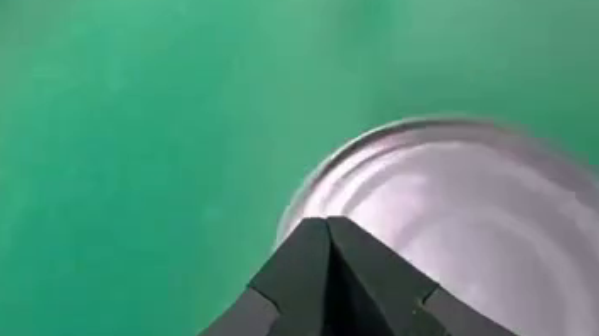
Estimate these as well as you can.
Fingertips: closer than 5.9 cm to the lid seen at (499, 238)?
Yes
